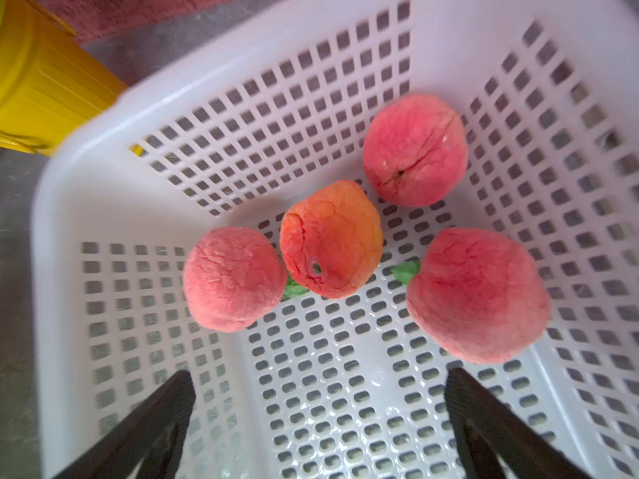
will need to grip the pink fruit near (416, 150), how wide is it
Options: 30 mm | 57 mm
57 mm
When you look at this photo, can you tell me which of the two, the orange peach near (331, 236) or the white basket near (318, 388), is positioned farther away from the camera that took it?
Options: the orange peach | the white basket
the white basket
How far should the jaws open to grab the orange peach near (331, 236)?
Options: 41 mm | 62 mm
62 mm
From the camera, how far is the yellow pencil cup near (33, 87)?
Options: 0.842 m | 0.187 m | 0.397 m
0.187 m
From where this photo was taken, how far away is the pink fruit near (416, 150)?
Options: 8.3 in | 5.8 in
5.8 in
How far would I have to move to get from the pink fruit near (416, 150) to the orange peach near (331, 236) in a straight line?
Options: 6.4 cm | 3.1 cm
6.4 cm
